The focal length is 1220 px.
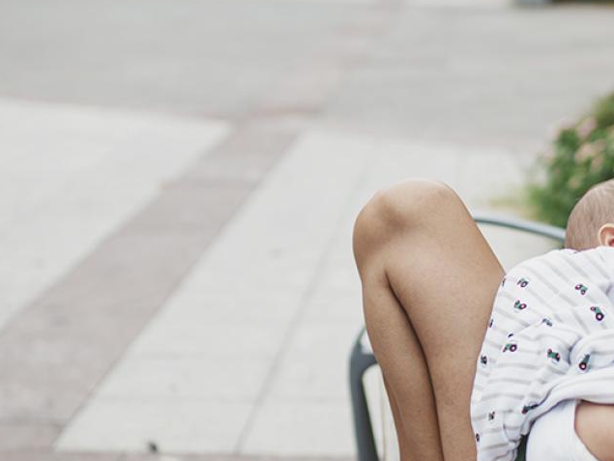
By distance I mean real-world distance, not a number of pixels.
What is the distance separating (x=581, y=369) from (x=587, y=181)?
12.2ft

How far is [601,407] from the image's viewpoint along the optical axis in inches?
64.7

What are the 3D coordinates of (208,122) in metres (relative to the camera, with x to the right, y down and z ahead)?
(-0.76, -0.83, 9.42)

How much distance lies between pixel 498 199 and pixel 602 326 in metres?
4.90

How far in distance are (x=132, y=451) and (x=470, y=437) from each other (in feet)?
6.75

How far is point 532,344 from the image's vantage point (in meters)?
1.76

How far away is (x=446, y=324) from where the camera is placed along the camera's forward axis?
196 cm

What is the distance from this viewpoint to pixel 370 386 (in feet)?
13.8

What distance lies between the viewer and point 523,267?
1890mm

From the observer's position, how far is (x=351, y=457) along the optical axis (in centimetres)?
376

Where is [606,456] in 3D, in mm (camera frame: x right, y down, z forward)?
(404, 305, 1628)

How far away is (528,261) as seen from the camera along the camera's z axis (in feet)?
6.23

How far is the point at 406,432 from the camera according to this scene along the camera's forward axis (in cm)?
202

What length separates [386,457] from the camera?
2.48 metres

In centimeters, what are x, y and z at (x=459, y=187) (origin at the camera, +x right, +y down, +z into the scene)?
(88, -25, 701)

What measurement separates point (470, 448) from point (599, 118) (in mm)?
4156

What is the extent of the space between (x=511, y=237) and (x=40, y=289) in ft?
7.09
